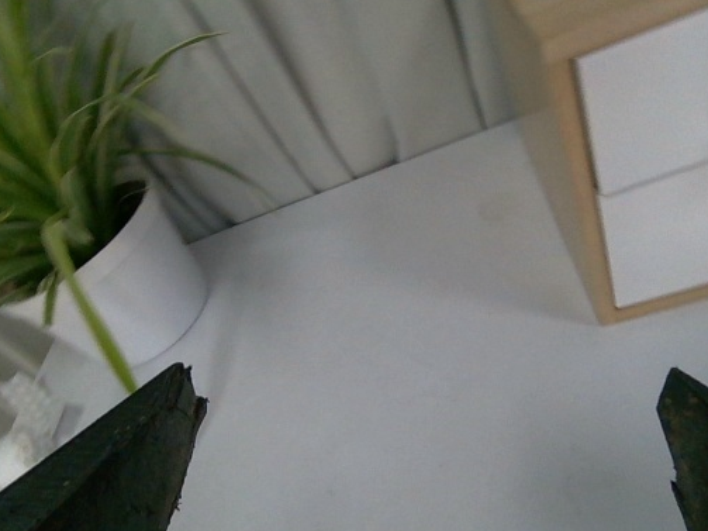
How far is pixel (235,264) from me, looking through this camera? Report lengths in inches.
25.2 inches.
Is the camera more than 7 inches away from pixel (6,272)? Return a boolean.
True
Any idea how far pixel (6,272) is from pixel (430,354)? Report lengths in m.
0.341 metres.
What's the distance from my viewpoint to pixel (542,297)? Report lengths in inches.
16.7 inches.
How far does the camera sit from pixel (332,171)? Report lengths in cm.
64.5 centimetres.
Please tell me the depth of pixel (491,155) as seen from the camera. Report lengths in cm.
58.9 centimetres.
